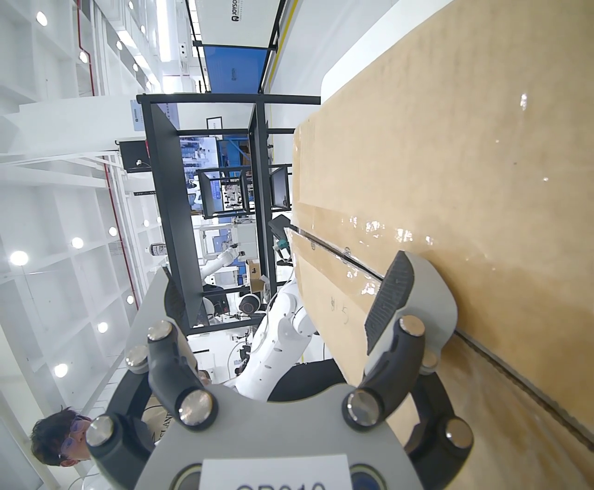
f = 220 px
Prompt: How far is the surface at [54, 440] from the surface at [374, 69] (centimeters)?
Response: 119.6

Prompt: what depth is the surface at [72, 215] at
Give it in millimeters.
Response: 3526

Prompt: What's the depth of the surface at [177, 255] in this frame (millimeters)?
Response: 759

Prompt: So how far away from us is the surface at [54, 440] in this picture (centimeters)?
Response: 65.9

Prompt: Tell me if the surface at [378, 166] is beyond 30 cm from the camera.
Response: no

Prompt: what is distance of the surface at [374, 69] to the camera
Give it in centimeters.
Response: 11.7

